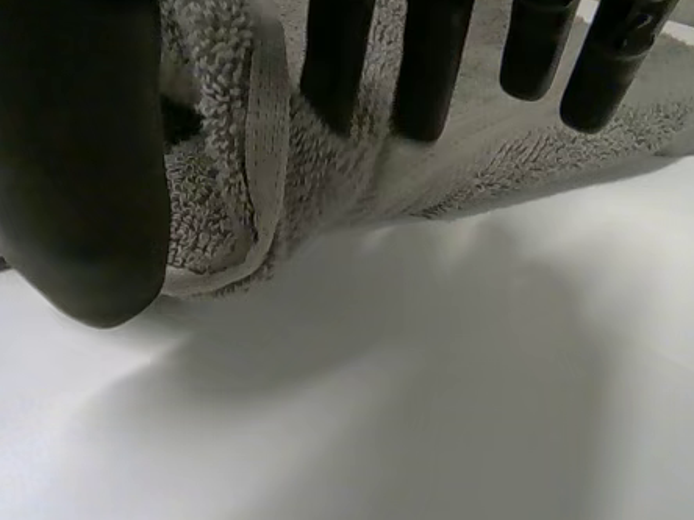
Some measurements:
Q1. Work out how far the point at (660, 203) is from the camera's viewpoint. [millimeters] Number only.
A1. 235

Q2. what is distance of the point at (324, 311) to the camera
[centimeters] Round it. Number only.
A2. 16

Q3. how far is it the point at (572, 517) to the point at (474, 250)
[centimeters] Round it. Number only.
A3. 9

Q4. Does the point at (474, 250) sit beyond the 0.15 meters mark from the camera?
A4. yes

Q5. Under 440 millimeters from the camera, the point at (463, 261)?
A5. yes

